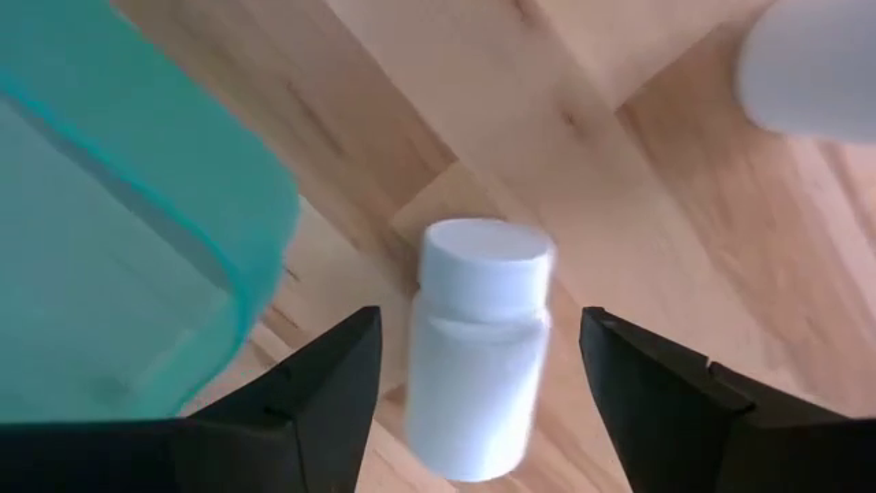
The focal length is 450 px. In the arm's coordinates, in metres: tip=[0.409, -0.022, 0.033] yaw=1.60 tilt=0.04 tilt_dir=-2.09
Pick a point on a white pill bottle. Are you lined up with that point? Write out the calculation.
White pill bottle: pixel (478, 348)
Going straight down, the gripper lands at: (488, 312)
Offset right in the picture ≈ -0.002 m
Offset up in the picture ≈ -0.010 m
Picture right, in the arm's axes = (cos(yaw), sin(yaw)) = (cos(1.60), sin(1.60)) = (-0.029, 1.000)
Picture up, in the arm's axes = (-sin(yaw), cos(yaw)) = (-1.000, -0.029)
Move = offset right * picture right + offset up * picture up = -0.002 * (-0.029, 1.000) + (-0.010) * (-1.000, -0.029) = (0.010, -0.002) m
Goal = tip + move = (0.409, -0.022) + (0.010, -0.002) = (0.419, -0.024) m
Length of the move = sqrt(0.010^2 + (-0.002)^2) = 0.010 m
Lined up (within 0.02 m)? 0.010 < 0.02, so yes
